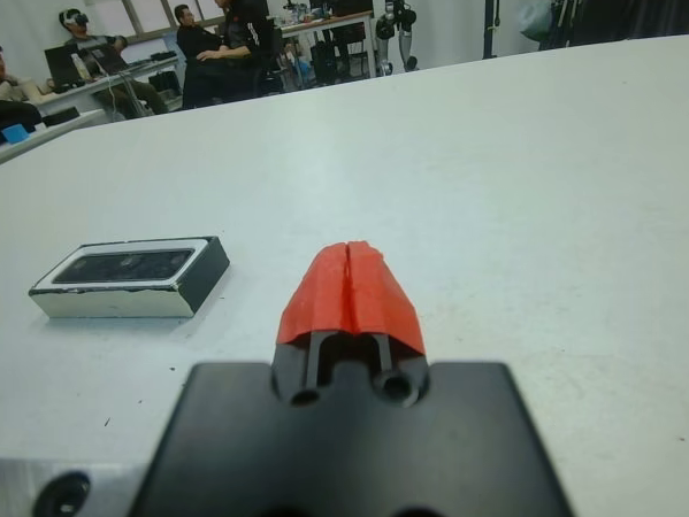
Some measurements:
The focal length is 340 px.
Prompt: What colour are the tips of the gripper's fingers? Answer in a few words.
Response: Bright orange-red

Prompt: When you look at this picture and think about how far things are from the camera, which would you say is nearer, the spot at (x=60, y=118) or the spot at (x=46, y=41)?
Response: The spot at (x=60, y=118) is nearer the lens.

Prompt: Give me the difference in range between the box near (x=134, y=286) and the spot at (x=615, y=445), the first being farther.
Response: Something like 83 millimetres.

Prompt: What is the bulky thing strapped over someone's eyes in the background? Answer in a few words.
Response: A VR headset

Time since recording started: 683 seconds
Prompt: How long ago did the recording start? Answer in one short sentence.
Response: The recording started 683 seconds ago.

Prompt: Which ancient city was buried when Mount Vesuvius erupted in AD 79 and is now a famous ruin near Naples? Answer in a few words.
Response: Pompeii

Prompt: How much distance lies between the spot at (x=229, y=37) and the spot at (x=60, y=118), point to point?
Response: The distance is about 1496 millimetres.

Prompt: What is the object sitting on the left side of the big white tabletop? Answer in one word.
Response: Box

